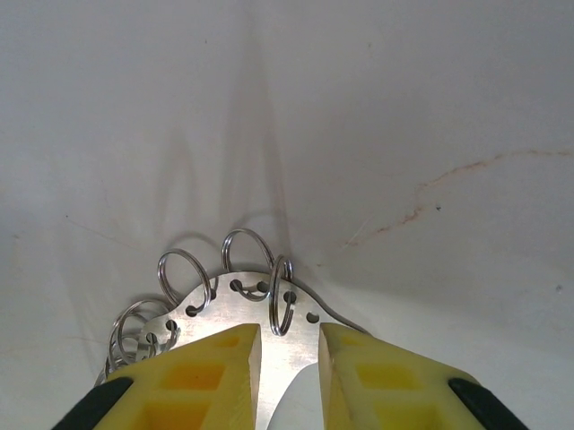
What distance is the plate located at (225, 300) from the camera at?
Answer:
About 4.7 in from the camera.
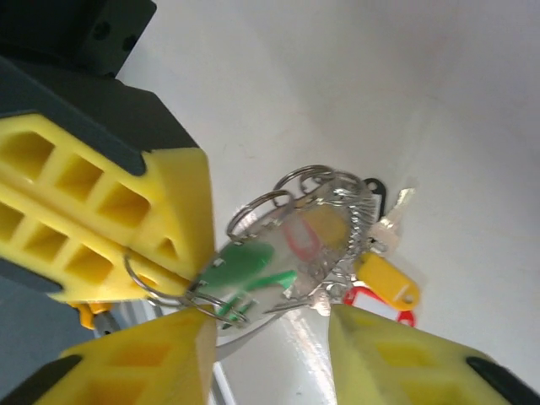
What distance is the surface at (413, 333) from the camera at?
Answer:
About 2.9 in from the camera.
